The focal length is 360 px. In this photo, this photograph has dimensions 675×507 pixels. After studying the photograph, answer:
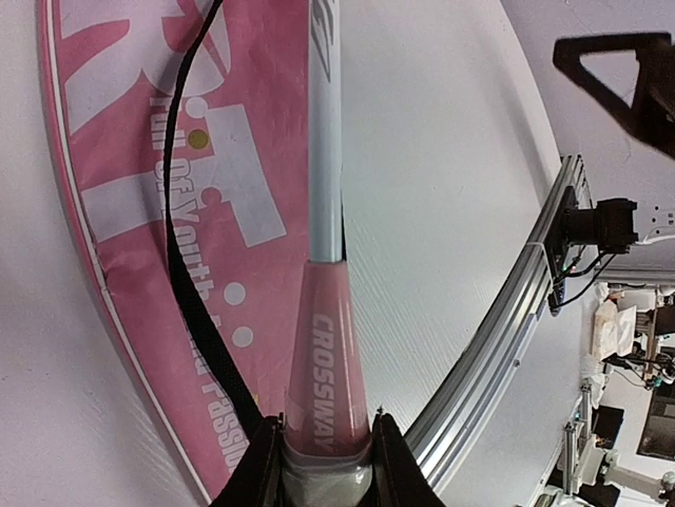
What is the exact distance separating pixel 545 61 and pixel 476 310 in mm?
503

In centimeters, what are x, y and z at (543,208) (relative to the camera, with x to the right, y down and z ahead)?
(36.0, -6.5, 52.2)

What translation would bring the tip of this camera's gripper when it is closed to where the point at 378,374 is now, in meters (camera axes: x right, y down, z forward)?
(0.043, 0.055, 0.197)

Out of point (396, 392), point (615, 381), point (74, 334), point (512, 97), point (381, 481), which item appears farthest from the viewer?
point (615, 381)

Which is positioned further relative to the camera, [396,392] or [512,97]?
[512,97]

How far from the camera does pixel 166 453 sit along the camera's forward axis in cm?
18.6

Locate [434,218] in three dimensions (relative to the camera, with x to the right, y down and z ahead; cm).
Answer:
(10.2, -2.8, 33.4)

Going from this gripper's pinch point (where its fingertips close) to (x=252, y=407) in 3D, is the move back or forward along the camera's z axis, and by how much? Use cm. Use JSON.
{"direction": "forward", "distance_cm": 9.2}

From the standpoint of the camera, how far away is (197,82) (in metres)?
0.182

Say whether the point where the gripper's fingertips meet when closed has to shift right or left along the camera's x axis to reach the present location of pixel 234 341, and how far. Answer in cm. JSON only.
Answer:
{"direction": "left", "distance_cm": 4.9}

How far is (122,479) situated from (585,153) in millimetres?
842

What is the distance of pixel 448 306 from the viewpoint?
0.350m

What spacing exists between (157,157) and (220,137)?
0.129 ft

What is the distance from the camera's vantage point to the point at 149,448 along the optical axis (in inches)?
7.07

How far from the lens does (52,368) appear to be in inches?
5.92

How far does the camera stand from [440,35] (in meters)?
0.359

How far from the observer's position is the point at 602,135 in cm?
53.3

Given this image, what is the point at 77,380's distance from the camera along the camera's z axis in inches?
6.25

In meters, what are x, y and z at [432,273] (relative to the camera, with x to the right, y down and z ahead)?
(0.101, 0.024, 0.334)

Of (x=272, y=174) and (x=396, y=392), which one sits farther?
(x=396, y=392)

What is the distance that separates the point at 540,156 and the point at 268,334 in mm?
550

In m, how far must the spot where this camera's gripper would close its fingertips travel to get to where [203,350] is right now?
0.102

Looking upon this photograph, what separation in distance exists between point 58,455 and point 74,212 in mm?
143

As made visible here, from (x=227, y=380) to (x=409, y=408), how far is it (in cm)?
20.9

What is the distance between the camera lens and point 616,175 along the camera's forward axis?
55.6 centimetres

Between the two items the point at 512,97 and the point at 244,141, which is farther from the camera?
the point at 512,97

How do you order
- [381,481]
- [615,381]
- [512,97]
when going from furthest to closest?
[615,381] → [512,97] → [381,481]
